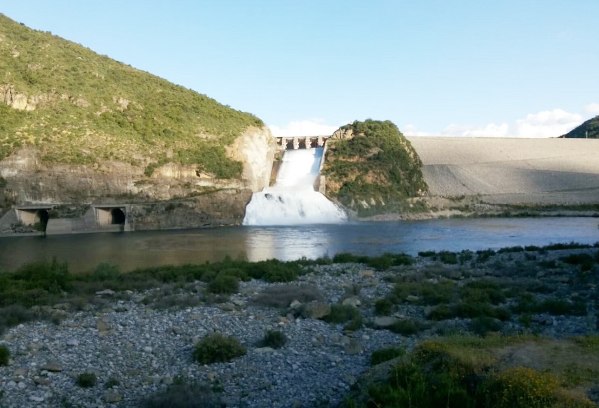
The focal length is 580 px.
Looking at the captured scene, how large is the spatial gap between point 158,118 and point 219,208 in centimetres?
1688

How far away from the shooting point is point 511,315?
46.3 ft

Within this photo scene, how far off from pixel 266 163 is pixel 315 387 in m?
59.6

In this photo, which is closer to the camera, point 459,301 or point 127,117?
point 459,301

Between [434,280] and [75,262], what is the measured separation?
64.0ft

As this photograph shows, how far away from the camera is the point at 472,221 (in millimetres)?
55406

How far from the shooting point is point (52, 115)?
203 ft

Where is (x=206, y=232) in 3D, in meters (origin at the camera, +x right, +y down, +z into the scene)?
(-7.88, 2.39, 49.16)

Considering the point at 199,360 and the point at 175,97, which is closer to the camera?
the point at 199,360

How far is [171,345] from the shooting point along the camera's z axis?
40.3ft

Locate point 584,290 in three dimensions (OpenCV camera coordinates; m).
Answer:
(8.32, 2.53, 16.95)

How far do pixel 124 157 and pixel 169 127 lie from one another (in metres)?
8.65

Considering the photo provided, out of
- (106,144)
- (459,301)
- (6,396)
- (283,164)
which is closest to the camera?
(6,396)

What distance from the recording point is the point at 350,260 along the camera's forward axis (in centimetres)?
2581

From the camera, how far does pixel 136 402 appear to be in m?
9.24

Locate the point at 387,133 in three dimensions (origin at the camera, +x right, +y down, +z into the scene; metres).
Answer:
(11.46, -9.17, 75.94)

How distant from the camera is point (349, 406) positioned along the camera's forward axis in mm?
7559

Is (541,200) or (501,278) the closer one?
(501,278)

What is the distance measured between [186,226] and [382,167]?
2616 cm

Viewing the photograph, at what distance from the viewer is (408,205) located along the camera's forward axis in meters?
61.7

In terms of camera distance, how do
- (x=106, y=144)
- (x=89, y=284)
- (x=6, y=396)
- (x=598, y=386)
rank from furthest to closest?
(x=106, y=144) > (x=89, y=284) > (x=6, y=396) > (x=598, y=386)

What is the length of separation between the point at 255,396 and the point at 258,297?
752 centimetres

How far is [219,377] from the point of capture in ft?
33.3
